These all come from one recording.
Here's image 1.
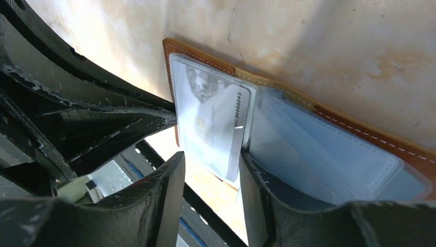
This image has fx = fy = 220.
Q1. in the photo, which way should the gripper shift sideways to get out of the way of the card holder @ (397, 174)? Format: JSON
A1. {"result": "left"}

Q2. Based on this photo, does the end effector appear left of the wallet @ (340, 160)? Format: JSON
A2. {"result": true}

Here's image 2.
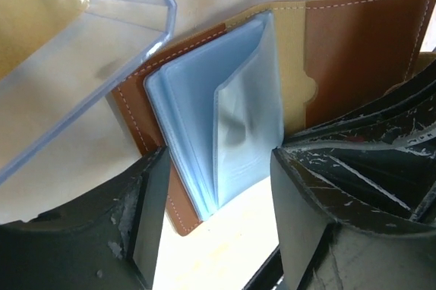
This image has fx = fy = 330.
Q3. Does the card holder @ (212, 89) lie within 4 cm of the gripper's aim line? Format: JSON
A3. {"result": true}

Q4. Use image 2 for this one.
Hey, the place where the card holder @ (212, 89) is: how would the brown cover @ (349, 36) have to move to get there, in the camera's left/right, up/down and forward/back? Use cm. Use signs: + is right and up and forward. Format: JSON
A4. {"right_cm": -6.7, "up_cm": -2.7, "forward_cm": -1.3}

